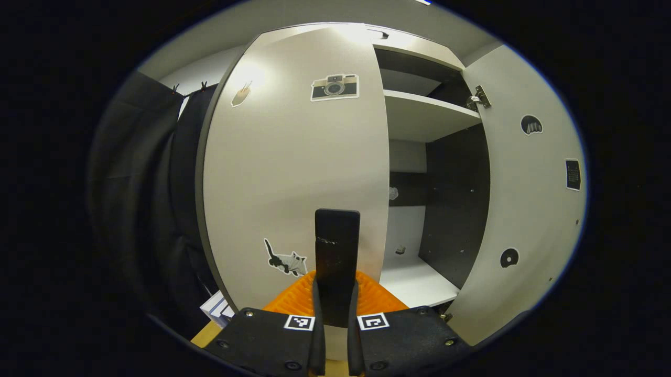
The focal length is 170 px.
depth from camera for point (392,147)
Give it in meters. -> 0.488 m
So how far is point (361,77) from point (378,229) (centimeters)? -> 20.2 cm
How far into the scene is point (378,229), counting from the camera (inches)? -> 6.3 in
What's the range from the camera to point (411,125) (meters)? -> 0.338 m
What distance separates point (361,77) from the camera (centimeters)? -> 15.6 cm
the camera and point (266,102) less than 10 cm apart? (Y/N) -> N
